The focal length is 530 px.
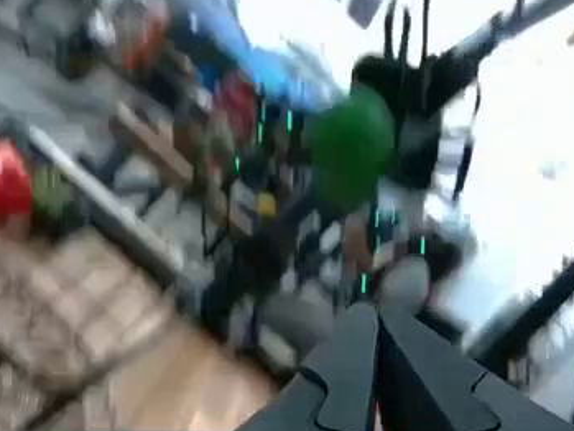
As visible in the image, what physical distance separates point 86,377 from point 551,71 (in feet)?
12.463

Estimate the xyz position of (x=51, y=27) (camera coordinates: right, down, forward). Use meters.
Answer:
(-2.061, -1.660, 4.950)

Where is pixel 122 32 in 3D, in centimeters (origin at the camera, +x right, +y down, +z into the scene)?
(-143.9, -161.9, 491.0)

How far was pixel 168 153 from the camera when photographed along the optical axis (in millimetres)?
1826

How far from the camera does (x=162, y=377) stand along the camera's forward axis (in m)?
0.557

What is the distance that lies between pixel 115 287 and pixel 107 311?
0.066 metres

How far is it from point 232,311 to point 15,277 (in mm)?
316

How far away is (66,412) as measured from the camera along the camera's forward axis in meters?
0.405

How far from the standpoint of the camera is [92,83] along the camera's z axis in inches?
194.32

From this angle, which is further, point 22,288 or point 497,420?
point 22,288

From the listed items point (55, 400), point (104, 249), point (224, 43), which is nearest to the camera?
point (55, 400)

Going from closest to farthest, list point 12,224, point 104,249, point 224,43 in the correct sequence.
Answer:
point 12,224 → point 104,249 → point 224,43

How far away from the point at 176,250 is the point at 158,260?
0.076m

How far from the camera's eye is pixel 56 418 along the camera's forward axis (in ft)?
1.287

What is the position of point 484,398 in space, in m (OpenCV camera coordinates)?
(0.025, 0.023, 0.063)

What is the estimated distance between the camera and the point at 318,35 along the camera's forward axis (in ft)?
15.289

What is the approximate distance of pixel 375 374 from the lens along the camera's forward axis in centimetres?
7.8

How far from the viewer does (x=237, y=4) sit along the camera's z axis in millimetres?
4759

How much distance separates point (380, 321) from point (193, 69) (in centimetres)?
496.3

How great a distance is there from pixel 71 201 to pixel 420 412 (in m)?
0.613

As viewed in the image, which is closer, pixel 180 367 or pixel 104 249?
pixel 180 367

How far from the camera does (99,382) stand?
46.8 centimetres

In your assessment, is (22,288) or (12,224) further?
(12,224)
